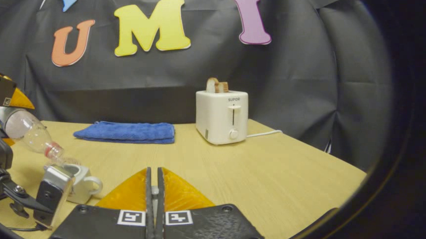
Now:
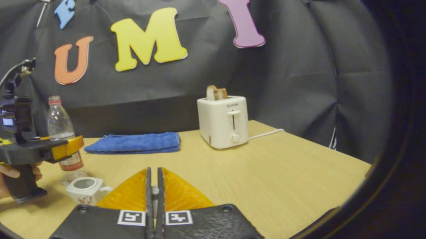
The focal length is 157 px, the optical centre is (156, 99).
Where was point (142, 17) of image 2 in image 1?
[148, 5]
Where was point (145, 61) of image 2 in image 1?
[146, 48]
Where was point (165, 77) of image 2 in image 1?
[165, 66]
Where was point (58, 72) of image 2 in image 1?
[55, 53]
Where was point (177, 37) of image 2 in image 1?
[182, 27]
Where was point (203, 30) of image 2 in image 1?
[209, 22]
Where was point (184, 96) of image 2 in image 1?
[183, 87]
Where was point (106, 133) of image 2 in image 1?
[99, 119]
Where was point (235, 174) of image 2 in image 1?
[232, 172]
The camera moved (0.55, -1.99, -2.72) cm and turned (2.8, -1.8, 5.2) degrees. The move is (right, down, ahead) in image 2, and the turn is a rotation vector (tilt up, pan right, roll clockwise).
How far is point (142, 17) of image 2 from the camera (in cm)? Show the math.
Match in image 1: (148, 5)
Lens distortion: too large to triangulate
Depth ≈ 71.1 cm
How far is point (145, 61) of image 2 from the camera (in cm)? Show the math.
Match in image 1: (146, 48)
Lens distortion: too large to triangulate
Depth ≈ 71.1 cm
